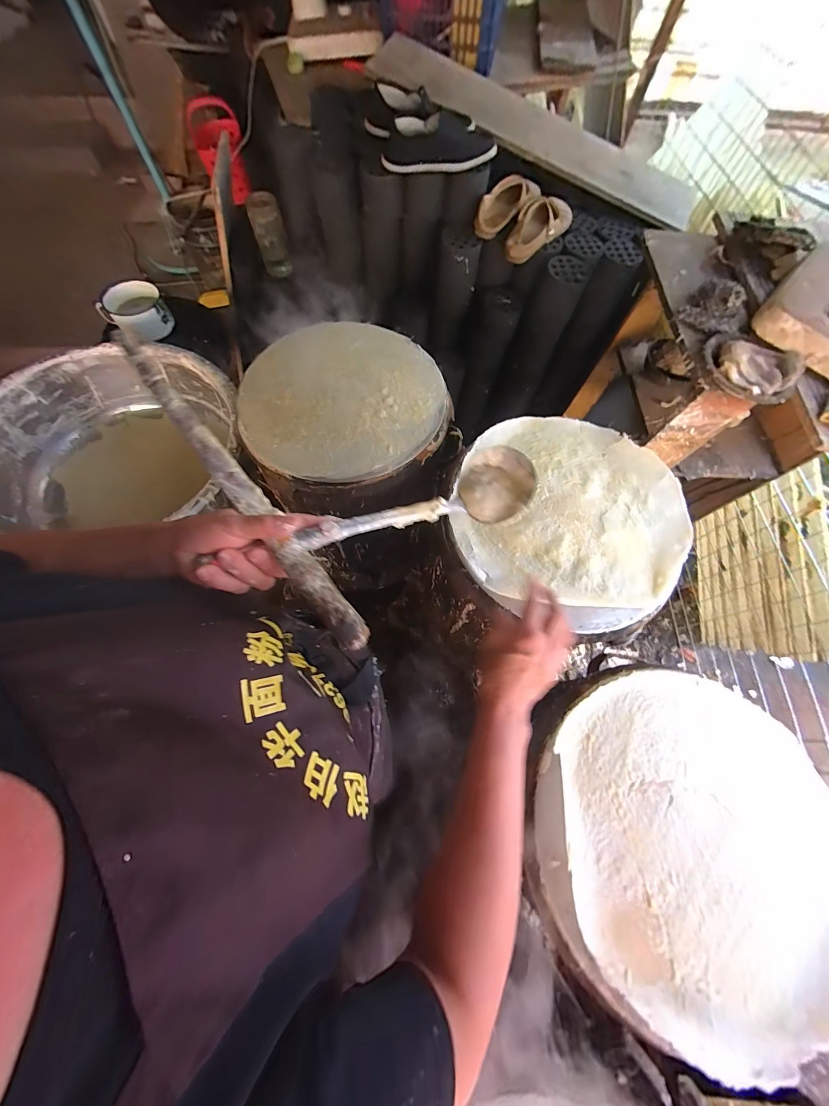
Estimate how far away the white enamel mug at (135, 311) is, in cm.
102.5
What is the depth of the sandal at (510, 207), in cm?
87.8
